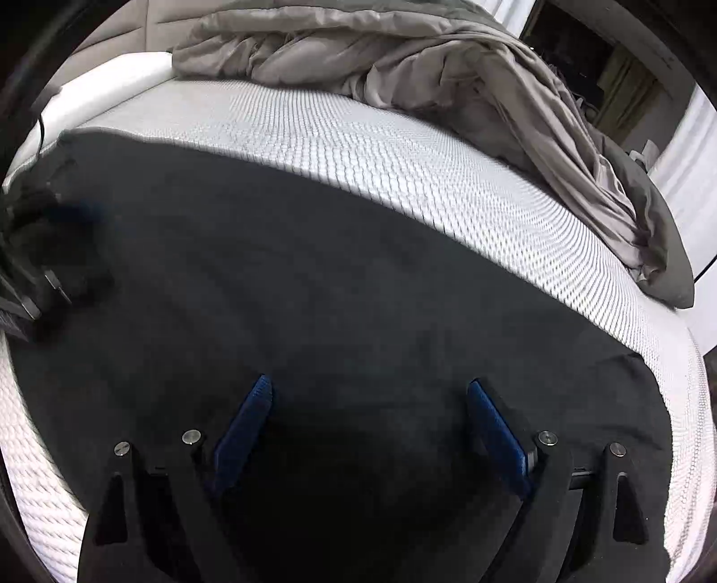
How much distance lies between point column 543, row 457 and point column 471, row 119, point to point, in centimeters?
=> 67.7cm
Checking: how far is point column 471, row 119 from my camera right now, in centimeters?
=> 49.8cm
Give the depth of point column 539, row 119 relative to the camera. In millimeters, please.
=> 365mm
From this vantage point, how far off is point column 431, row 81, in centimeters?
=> 43.6cm
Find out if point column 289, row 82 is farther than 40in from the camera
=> No
